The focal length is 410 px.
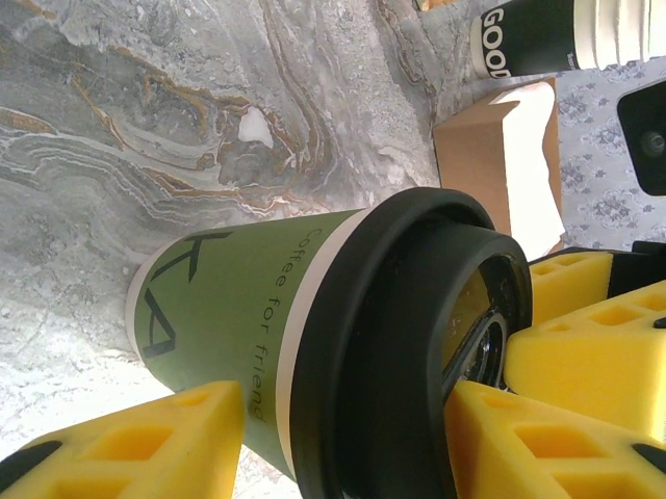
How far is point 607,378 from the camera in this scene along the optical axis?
0.099 metres

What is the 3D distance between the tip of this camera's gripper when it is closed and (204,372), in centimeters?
4.6

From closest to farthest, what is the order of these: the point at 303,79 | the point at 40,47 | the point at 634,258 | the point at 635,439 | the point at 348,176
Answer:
the point at 635,439, the point at 40,47, the point at 634,258, the point at 303,79, the point at 348,176

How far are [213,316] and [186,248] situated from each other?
3.8 cm

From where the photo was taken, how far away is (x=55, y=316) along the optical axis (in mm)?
134

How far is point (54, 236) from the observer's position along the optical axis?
133 millimetres

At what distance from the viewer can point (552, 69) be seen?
1.248 ft

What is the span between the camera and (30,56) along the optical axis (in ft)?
0.413

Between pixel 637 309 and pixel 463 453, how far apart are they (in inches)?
2.59

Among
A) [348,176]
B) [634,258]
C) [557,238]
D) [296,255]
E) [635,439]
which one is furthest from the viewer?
[557,238]

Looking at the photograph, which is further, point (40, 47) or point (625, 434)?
point (40, 47)

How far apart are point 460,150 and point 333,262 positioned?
27.9 centimetres

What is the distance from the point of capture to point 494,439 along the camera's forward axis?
2.58 inches

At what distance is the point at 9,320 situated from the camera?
0.124m

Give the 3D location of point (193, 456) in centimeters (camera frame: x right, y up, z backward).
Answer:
(-2.3, -3.3, -6.5)

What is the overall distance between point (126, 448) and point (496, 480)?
0.063m

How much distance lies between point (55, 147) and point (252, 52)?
0.100 metres

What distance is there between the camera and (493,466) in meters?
0.066

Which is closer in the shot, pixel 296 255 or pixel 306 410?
pixel 306 410

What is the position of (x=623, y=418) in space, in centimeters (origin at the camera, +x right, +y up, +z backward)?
(6.9, -4.1, -9.8)

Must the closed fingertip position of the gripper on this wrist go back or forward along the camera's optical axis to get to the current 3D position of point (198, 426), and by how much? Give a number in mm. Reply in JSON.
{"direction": "back", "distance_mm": 24}

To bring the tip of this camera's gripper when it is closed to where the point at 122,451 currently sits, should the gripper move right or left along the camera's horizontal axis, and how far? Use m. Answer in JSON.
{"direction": "left", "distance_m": 0.039}

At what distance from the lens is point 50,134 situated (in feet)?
0.429

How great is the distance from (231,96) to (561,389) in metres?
0.171

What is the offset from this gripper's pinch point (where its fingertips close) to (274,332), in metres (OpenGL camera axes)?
(-0.017, 0.015, -0.005)

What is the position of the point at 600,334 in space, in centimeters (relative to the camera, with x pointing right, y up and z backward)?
(6.5, -2.1, -10.0)

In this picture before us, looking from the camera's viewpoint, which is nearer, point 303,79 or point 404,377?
point 404,377
